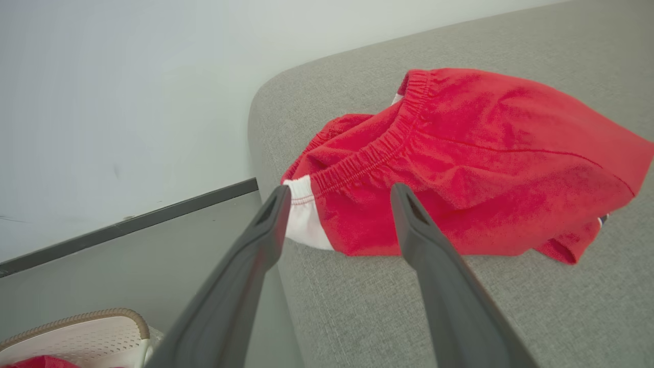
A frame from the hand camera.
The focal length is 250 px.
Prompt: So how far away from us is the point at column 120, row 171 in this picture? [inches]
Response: 21.2 inches

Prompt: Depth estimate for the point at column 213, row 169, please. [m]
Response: 0.612 meters

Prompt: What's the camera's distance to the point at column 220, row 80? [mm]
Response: 448 millimeters

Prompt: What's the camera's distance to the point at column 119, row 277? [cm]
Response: 51.2 centimeters

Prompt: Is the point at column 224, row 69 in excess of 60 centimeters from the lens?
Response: no

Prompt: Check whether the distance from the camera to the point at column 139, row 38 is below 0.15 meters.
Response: no

